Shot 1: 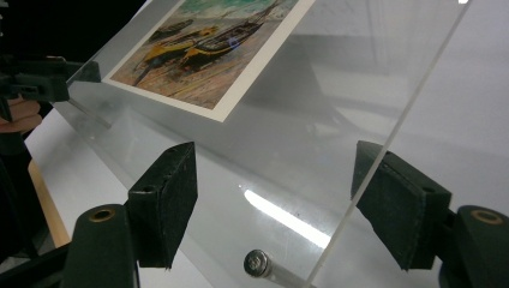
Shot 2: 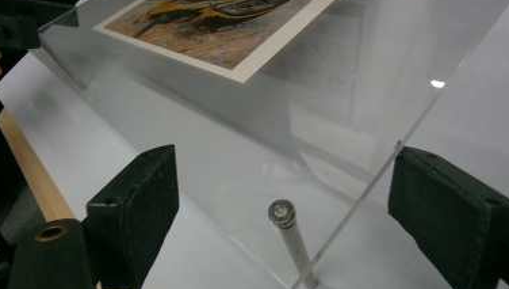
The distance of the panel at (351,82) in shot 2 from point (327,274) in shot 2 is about 106 millimetres.
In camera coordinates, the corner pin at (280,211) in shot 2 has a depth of 83 millimetres.
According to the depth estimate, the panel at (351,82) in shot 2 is 172 millimetres from the camera.
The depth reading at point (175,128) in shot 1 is 243 millimetres.
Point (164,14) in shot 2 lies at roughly 213 millimetres from the camera.
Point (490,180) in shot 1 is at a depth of 116 millimetres.
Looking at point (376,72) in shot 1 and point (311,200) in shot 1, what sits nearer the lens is point (311,200) in shot 1.
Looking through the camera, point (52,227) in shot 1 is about 285 millimetres away.
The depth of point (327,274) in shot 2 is 130 millimetres.
